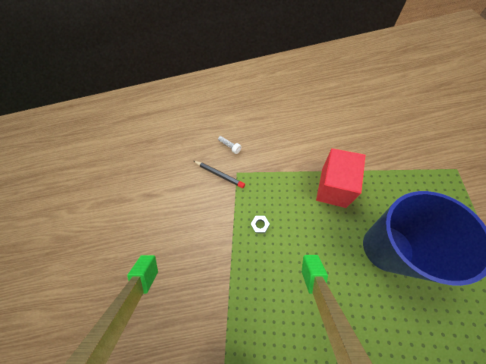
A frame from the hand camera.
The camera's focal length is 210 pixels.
Distance from the claw tips to the nut is estimated at 0.132 m.
Distance from the claw tips to the bolt is estimated at 0.209 m.
Distance from the claw tips to the block is estimated at 0.158 m.
Distance from the claw tips to the cup is estimated at 0.210 m.
Distance from the claw tips to the spot at [366, 149] is estimated at 0.263 m.
Distance from the claw tips to the spot at [108, 363] is estimated at 0.217 m.
To be level with the pencil, the gripper must still advance 0.174 m.
The distance from the fingertips to the spot at [423, 192] is 0.177 m.
